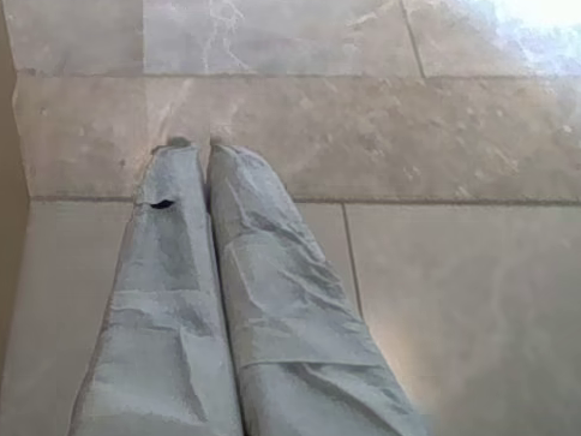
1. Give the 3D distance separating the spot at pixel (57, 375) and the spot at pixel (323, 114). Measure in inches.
20.9 in
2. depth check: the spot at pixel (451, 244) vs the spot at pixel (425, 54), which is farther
the spot at pixel (425, 54)
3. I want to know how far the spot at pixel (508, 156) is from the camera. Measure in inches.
43.7 in
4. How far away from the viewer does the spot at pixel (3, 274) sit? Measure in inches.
31.8 in
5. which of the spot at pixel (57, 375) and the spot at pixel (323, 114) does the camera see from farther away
the spot at pixel (323, 114)
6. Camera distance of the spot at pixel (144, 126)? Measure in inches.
42.4 in
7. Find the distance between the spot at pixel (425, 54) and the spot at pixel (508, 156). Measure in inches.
8.9 in
